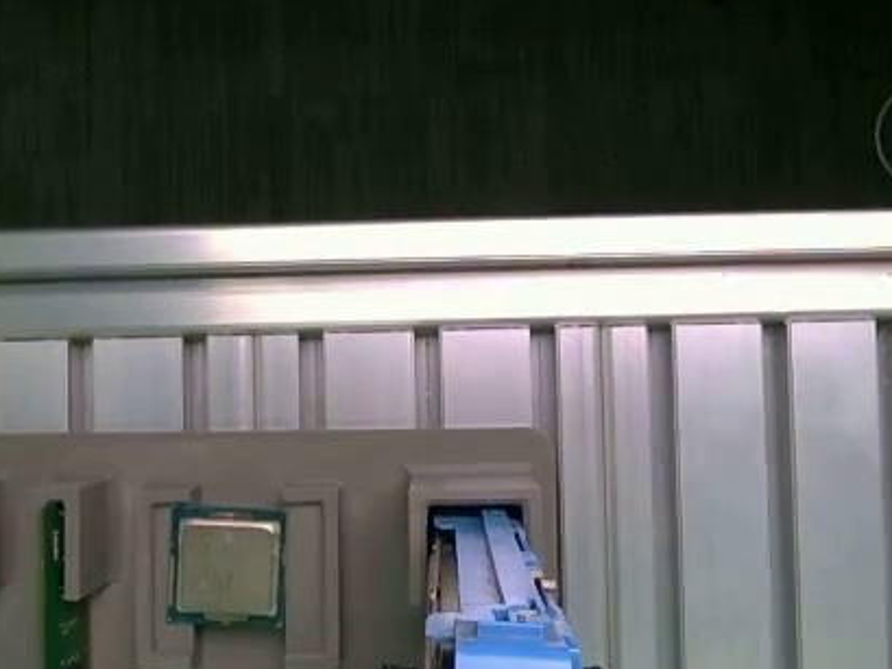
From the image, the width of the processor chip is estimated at 3cm.
